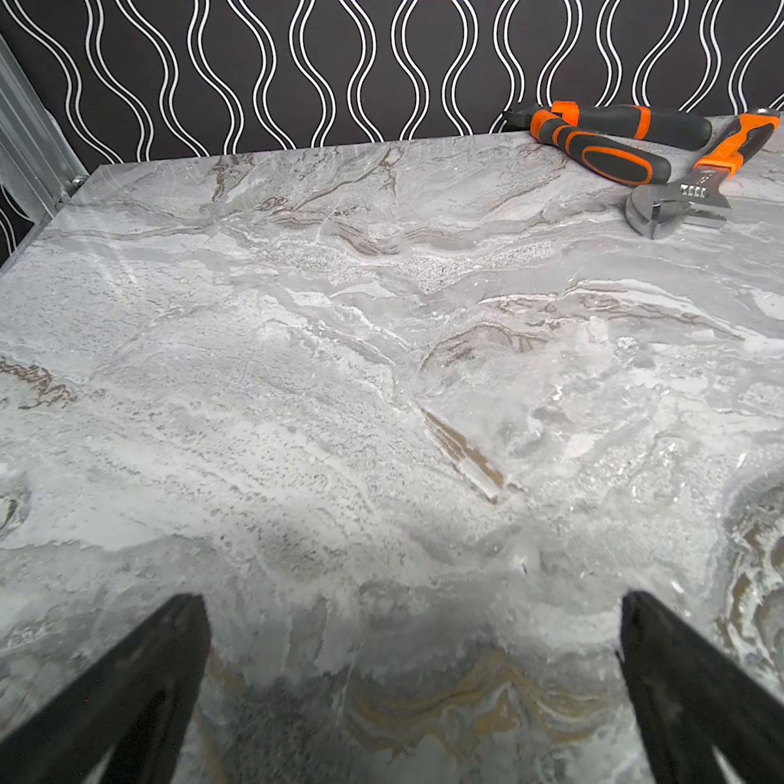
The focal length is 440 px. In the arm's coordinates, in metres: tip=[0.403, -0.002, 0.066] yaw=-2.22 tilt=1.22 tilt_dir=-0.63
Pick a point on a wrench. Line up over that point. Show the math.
Wrench: at (698, 193)
Where the gripper would land: (423, 677)
Error right in the picture ~ 0.184 m
Error up in the picture ~ 0.245 m
Picture right, in the arm's axes = (cos(yaw), sin(yaw)) = (cos(-2.22), sin(-2.22)) = (-0.605, -0.797)
Picture up, in the arm's axes = (-sin(yaw), cos(yaw)) = (0.797, -0.605)
Move = error right * picture right + error up * picture up = 0.184 * (-0.605, -0.797) + 0.245 * (0.797, -0.605) = (0.084, -0.295) m
Goal = tip + move = (0.403, -0.002) + (0.084, -0.295) = (0.487, -0.297) m
Length of the move = sqrt(0.084**2 + (-0.295)**2) = 0.307 m
Lined up before moving (within 0.02 m)? 0.307 >= 0.02, so no
